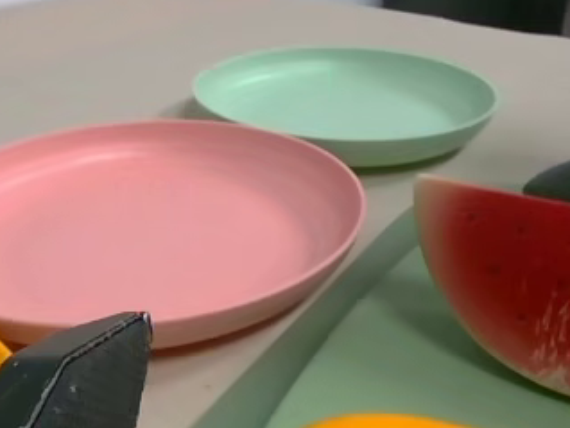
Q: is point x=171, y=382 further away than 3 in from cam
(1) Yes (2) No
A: 1
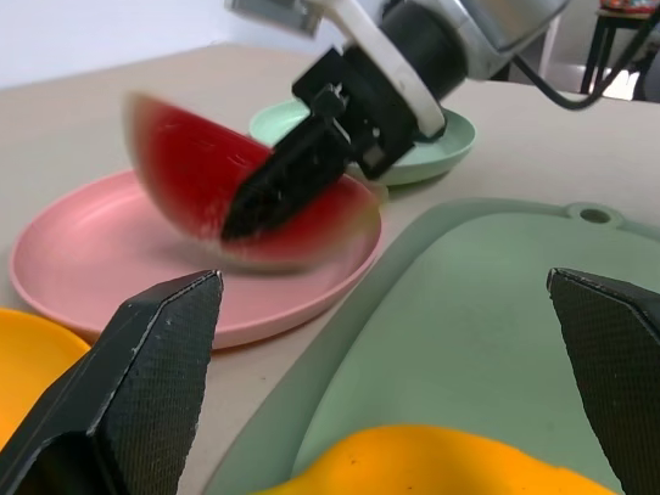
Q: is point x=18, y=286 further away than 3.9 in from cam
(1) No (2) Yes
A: 2
